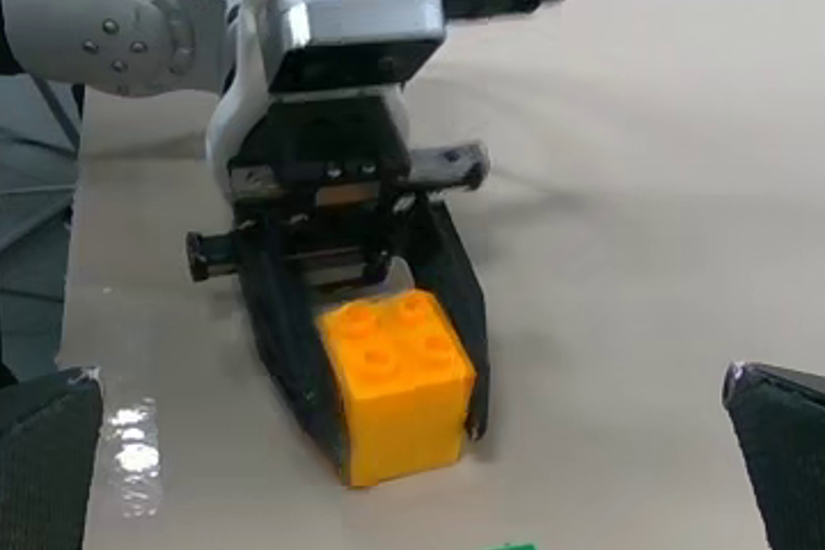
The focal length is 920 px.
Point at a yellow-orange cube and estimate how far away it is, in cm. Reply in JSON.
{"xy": [399, 360], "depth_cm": 22.2}
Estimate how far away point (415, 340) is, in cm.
22.7
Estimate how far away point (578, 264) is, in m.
0.298
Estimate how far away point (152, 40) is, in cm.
29.3
